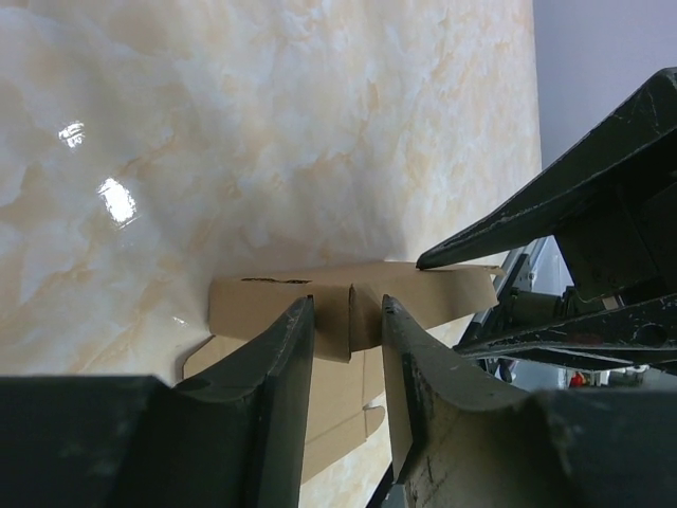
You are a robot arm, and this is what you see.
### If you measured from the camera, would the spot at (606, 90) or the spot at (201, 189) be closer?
spot at (201, 189)

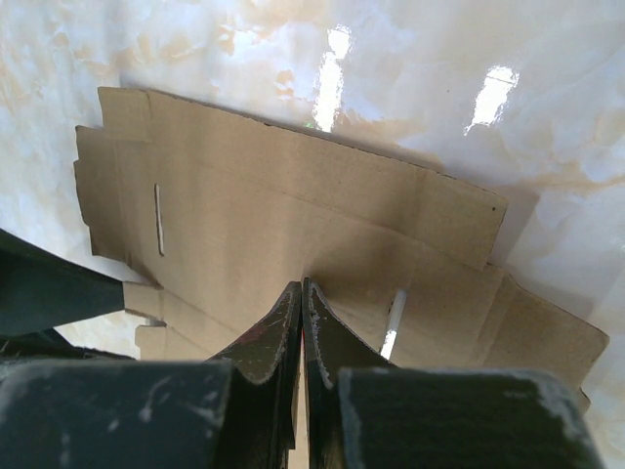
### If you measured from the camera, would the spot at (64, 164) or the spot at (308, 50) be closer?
spot at (308, 50)

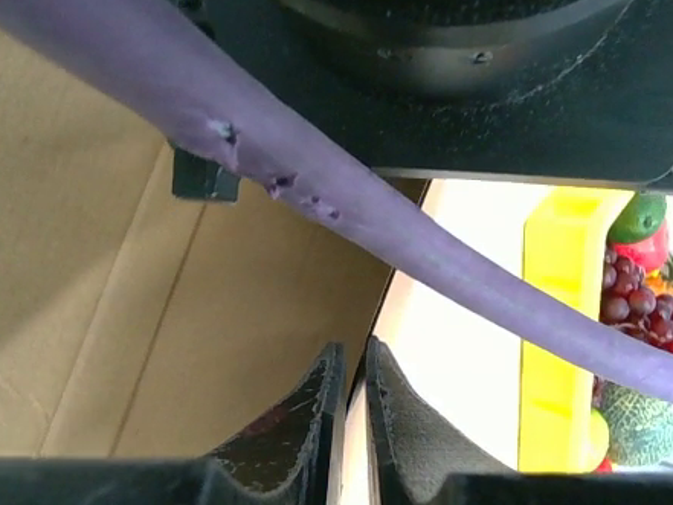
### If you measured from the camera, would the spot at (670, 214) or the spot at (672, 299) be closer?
spot at (672, 299)

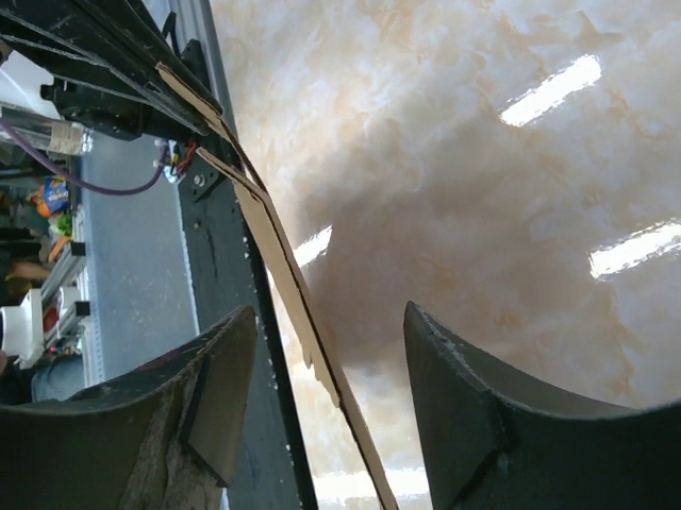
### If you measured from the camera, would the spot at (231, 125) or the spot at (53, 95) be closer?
spot at (53, 95)

